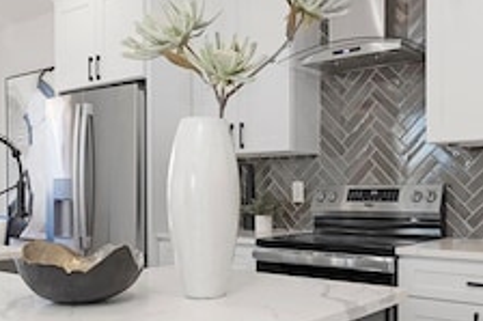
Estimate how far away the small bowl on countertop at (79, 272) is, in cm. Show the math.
Edge pixels: (15, 265), (141, 271)
Physical size ≈ 28.1 cm
Apparent size = √((141 - 15)² + (271 - 265)²) = 126 px
Focal length ≈ 630 px
Distance = focal length × physical size / apparent size = 630 × 28.1 / 126 = 140.5 cm
